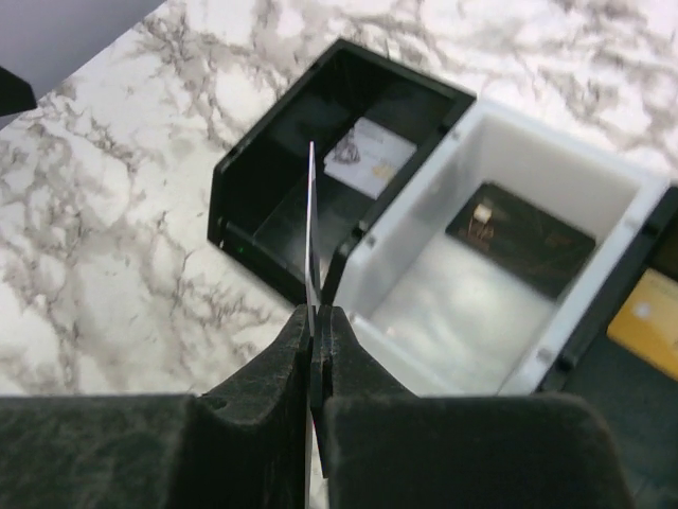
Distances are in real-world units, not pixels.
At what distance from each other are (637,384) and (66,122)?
56.5 cm

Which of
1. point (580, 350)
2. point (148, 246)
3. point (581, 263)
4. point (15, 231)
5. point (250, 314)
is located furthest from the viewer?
point (15, 231)

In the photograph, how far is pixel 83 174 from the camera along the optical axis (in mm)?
452

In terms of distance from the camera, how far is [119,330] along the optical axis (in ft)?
1.225

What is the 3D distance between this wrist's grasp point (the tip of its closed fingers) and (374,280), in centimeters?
14.7

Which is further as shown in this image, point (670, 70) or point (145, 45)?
point (145, 45)

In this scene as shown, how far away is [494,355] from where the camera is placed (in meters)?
0.305

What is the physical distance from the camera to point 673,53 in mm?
373

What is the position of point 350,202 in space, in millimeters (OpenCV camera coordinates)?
(9, -42, 373)

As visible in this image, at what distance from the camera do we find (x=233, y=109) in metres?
0.446

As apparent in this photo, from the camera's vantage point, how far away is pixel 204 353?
13.79 inches

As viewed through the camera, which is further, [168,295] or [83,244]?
[83,244]

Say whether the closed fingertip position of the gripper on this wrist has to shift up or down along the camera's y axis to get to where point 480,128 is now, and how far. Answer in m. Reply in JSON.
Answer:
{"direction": "up", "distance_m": 0.101}

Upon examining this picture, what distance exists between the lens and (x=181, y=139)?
1.456 ft

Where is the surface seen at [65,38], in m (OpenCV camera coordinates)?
(-0.313, -0.246, 0.521)

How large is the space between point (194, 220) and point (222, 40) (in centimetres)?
21.6

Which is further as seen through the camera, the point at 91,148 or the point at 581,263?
the point at 91,148

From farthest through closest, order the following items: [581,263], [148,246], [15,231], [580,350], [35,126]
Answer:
1. [35,126]
2. [15,231]
3. [148,246]
4. [581,263]
5. [580,350]

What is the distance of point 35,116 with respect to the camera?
0.503 meters

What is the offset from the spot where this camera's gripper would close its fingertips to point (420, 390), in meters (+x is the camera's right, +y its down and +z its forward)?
(0.055, 0.063, 0.127)

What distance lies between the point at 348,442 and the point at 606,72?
444mm

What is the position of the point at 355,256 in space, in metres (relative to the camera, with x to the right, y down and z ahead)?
(0.010, 0.001, 0.270)

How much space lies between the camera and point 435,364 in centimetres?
31.0

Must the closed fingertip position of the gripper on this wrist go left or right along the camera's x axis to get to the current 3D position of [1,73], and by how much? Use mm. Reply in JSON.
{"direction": "left", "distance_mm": 148}

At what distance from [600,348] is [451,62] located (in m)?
0.273

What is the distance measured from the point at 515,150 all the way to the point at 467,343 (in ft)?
0.435

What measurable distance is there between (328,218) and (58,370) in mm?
251
